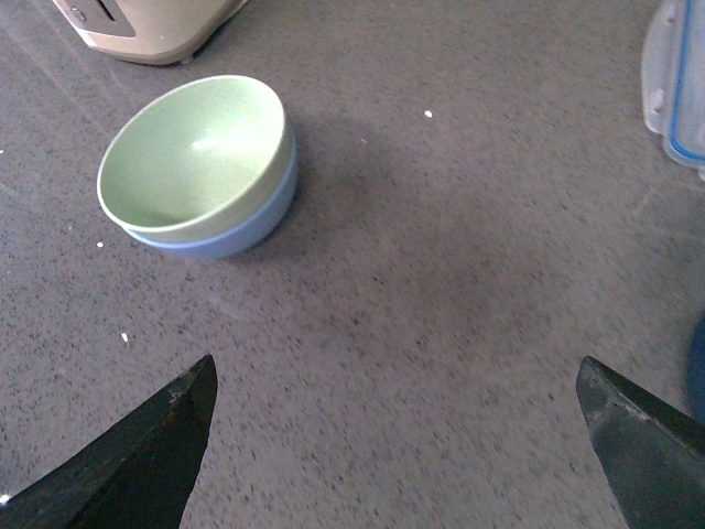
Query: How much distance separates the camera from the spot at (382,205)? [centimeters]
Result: 32.9cm
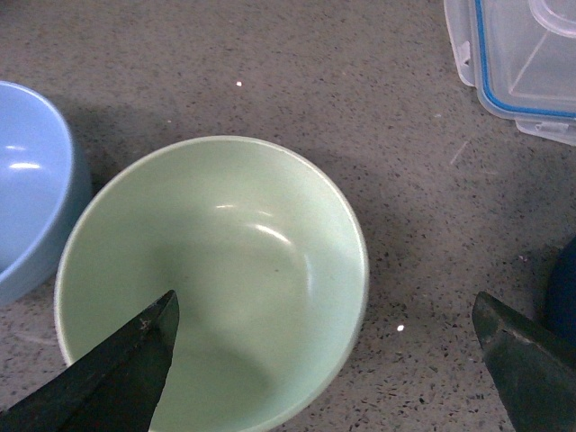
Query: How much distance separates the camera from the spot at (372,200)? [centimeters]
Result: 22.5cm
